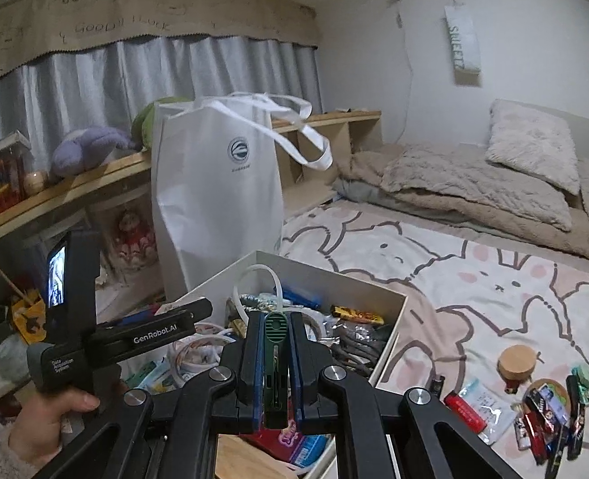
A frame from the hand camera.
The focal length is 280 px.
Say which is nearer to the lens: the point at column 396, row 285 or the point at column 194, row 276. the point at column 194, row 276
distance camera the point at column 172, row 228 14.4 inches
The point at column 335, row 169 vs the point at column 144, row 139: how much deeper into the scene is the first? 23.1 inches
